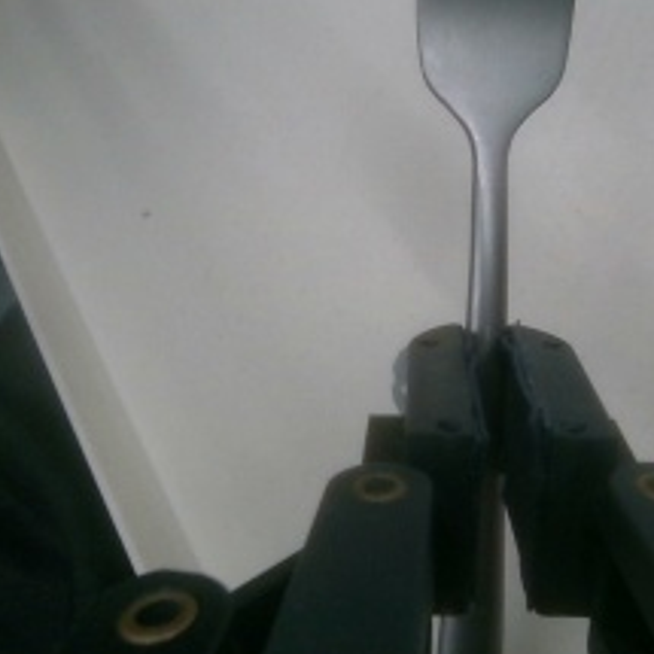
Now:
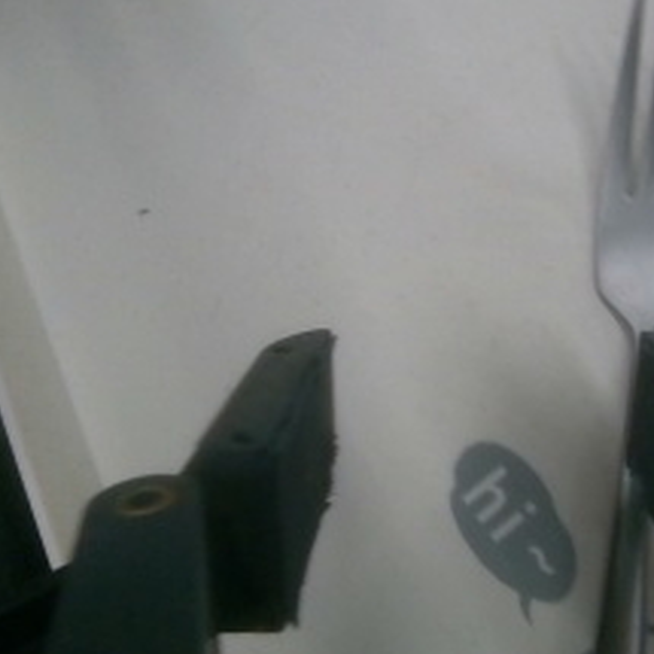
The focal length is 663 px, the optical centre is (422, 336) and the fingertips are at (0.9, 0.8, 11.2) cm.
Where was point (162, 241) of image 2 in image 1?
[164, 237]
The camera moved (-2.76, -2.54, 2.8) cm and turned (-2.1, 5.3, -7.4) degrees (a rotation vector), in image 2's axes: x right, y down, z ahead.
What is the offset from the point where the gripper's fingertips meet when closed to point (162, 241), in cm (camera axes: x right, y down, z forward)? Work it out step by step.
Same point in image 1: (164, 237)
Lens distortion: small
Without the rotation = (164, 237) rotated by (2.1, -5.3, 7.4) degrees = (106, 169)
Parallax in y = 169 − 241 = -72 px
Pixels from centre = 169 − 336 = -167 px
Depth = (focal length × move down − pixels from centre × move ahead) ÷ parallax = (663 × (-2.54) − (-167) × 2.8) ÷ (-72) = (-1684.02 − (-467.6)) ÷ (-72) = -1216.42 ÷ (-72) = 16.9 cm
Right of the camera = (x − centre x) × depth ÷ focal length = (162 − 422) × 16.9 ÷ 663 = -6.6 cm
Down from the camera = (y − centre y) × depth ÷ focal length = (241 − 336) × 16.9 ÷ 663 = -2.4 cm
From the fingertips = (right, down, depth) − fingertips = (-6.6, -2.4, 16.9) − (0.9, 0.8, 11.2) = (-7.5, -3.2, 5.7) cm
Would the fingertips close on that exact spot? no
